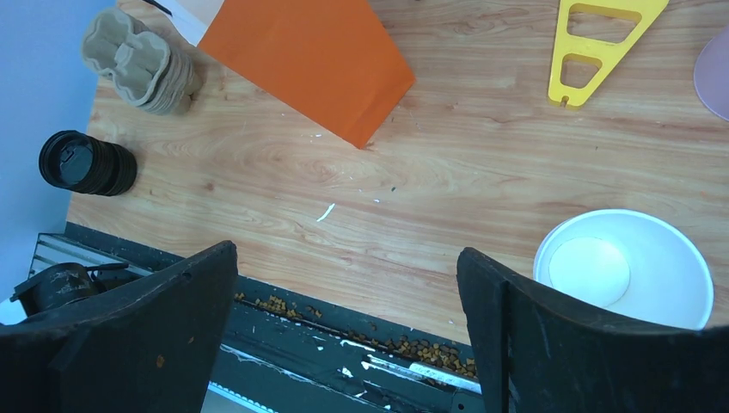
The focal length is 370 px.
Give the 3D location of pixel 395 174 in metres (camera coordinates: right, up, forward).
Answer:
(0.042, 0.037, 0.453)

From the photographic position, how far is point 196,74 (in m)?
0.58

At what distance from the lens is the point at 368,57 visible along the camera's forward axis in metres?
0.36

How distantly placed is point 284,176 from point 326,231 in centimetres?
10.2

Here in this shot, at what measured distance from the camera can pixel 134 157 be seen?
64.3cm

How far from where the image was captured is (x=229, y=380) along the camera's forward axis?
1.663 ft

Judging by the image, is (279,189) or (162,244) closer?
(279,189)

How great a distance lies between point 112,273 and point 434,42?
612 millimetres

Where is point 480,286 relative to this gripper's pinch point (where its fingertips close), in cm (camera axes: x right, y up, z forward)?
(4.4, -0.8, -3.3)

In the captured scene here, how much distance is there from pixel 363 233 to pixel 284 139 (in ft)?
0.59

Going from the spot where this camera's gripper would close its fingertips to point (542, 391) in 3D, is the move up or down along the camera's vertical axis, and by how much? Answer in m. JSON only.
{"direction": "down", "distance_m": 0.021}

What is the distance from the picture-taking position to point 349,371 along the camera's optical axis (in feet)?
1.46

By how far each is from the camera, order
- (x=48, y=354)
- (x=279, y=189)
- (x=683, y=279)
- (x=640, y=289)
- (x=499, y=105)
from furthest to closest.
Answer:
(x=279, y=189), (x=499, y=105), (x=640, y=289), (x=683, y=279), (x=48, y=354)

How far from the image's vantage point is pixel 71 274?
48.9 centimetres

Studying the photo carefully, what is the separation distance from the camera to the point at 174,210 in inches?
23.28

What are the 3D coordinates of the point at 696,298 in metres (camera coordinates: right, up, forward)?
(0.191, -0.053, 0.208)

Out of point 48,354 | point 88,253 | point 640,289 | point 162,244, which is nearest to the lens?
point 48,354

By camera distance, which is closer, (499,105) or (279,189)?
(499,105)

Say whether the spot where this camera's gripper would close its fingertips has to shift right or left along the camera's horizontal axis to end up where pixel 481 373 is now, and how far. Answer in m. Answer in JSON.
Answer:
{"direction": "right", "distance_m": 0.044}

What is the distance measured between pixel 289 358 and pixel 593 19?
530 mm

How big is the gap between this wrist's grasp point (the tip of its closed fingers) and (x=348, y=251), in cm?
31.9

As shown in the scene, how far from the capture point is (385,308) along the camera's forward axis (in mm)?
439

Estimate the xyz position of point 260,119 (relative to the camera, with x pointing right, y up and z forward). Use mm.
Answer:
(-147, 126, 544)

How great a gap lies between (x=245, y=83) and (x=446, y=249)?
390mm

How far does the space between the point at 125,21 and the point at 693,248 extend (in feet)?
2.39

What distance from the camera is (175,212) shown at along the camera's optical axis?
590 millimetres

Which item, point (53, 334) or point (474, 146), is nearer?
point (53, 334)
